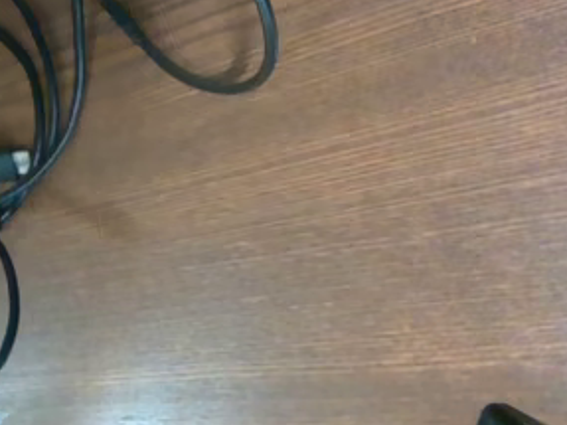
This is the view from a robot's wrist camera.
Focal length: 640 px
(1) Where along the depth axis is the spot at pixel <510, 12>, counting from the camera? In cm, please. Format: JSON
Solution: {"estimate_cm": 27.8}
(2) Depth estimate for the spot at pixel <218, 358>, please. In cm, please. Format: JSON
Solution: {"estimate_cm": 34.5}
(3) Guess how far the spot at pixel <564, 218> is from the lens. In cm, please. Format: JSON
Solution: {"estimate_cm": 28.5}
(4) For this image, determine the depth of the spot at pixel <562, 297>. In cm, please. Format: JSON
Solution: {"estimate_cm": 29.0}
(5) does the spot at pixel <435, 38> exceed 10 centimetres in distance from the camera
Format: JSON
Solution: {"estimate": true}
(6) What is the depth separation between the spot at pixel <368, 342> and the spot at pixel <95, 412>, the farther of the two? In cm, please. Format: JSON
Solution: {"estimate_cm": 5.8}
